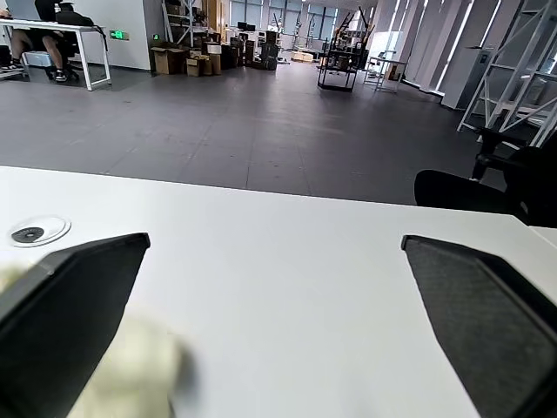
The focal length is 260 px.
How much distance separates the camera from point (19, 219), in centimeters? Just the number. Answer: 29.8
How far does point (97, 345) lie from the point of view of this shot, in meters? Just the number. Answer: 0.072
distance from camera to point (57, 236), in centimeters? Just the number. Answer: 28.4
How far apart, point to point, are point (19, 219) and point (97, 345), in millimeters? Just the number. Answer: 335
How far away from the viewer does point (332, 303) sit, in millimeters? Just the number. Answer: 262
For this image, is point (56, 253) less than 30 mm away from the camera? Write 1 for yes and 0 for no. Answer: 0
